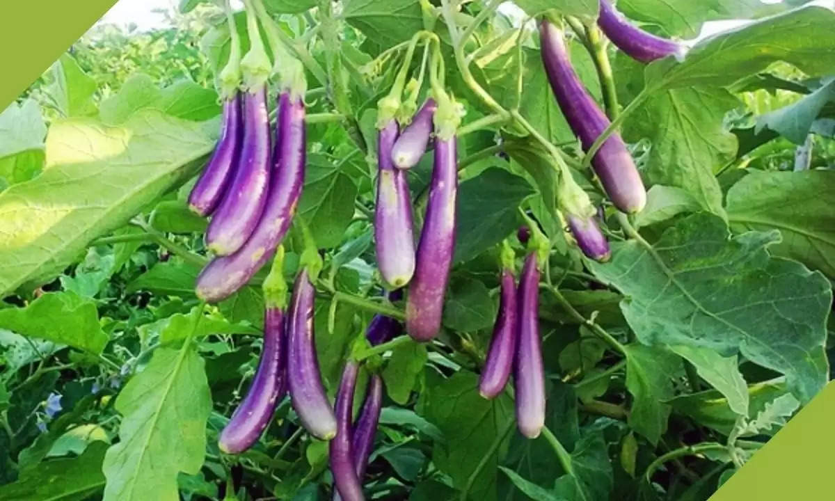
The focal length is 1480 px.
From the viewpoint of this shot, is the green leaf at <687, 140> under 400 centimetres away? (yes/no)

yes

Need depth of the long purple eggplant at <274, 208> from the camera. Roughly is fine. Write numbers in words.

one hundred twenty-nine centimetres

What's the depth of the green calyx at <275, 282> in this frame? Roughly is fine. Write numbers in words.

one hundred forty-two centimetres

How far away does point <142, 420> sit from the point where this was shot? Roughly is fine. Write numbers in words.

one hundred forty-nine centimetres

camera to point <678, 3> distance pls
Roughly is fine. Write numbers in words.

one hundred fifty-three centimetres

Can you tell how far point <821, 220> is from the camera? Roughly is fine. Write numbers in words.

one hundred fifty-eight centimetres

